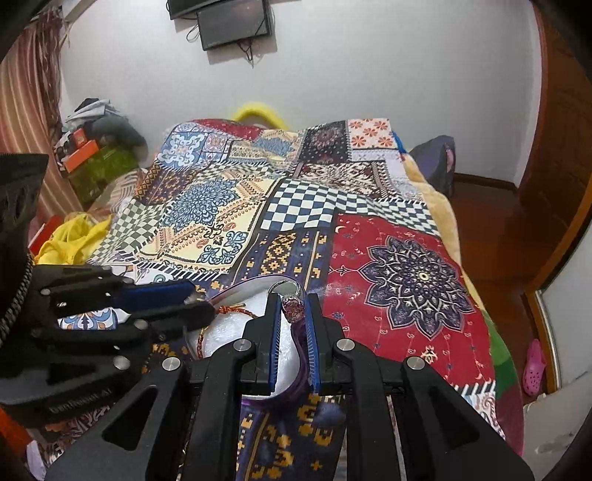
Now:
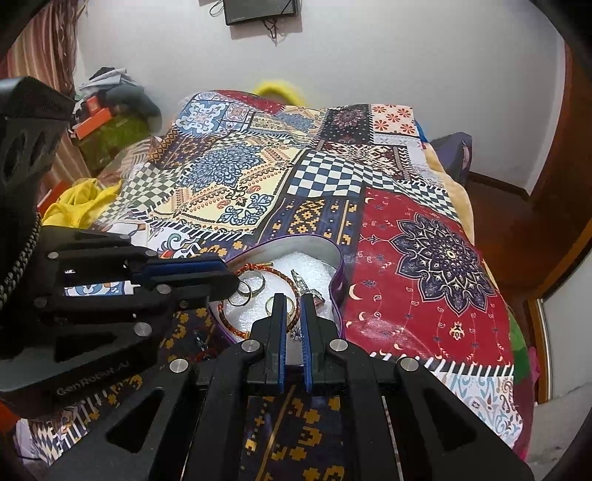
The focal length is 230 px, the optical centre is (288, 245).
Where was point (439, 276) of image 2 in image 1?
[409, 302]
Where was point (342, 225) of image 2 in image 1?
[312, 259]
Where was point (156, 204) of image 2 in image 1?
[142, 244]
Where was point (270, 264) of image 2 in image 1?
[243, 305]
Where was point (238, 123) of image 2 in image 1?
[218, 154]
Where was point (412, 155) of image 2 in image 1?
[391, 168]
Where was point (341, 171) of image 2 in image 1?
[314, 200]
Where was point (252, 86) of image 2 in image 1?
[232, 111]
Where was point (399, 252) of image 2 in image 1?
[368, 281]
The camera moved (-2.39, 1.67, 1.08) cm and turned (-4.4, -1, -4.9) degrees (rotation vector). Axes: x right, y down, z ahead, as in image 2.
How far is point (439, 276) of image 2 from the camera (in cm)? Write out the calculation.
In image 1: (409, 302)
Lens distortion: too large to triangulate
Depth ≈ 15.6 cm
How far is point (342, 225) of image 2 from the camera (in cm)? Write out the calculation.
In image 1: (312, 259)
Lens distortion: small
With the camera's turn undone = (312, 259) rotated by (4.4, 1, 4.9) degrees = (315, 244)
Shift in x = 315 - 342 = -27 px
Pixels from centre = 315 - 288 = 27 px
Depth = (focal length * move right - pixels from centre * move ahead) / shift = (230 * (-2.39) - 27 * 1.08) / (-27) = (-549.7 - 29.16) / (-27) = -578.86 / (-27) = 21.4 cm
